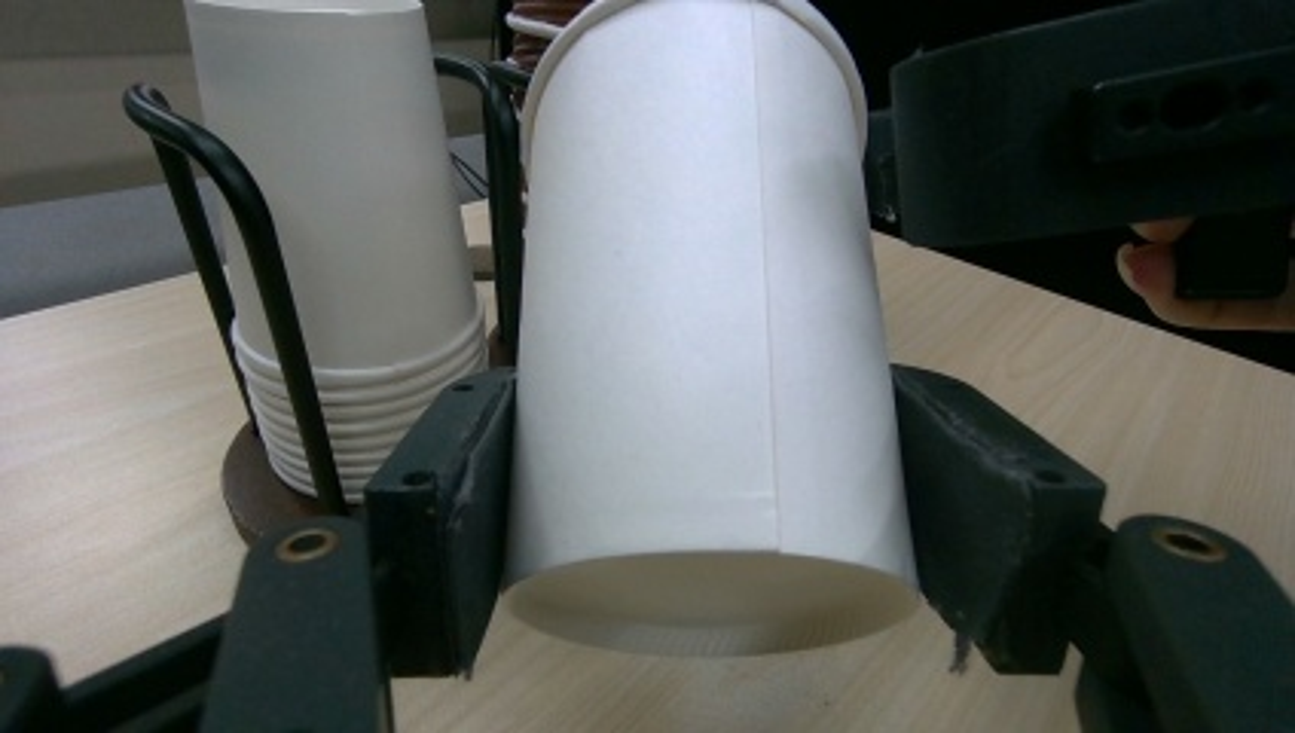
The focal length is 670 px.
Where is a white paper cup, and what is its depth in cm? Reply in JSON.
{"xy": [707, 523], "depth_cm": 6.9}
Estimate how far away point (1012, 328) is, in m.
0.36
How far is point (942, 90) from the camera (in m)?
0.08
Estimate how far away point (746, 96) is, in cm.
8.8
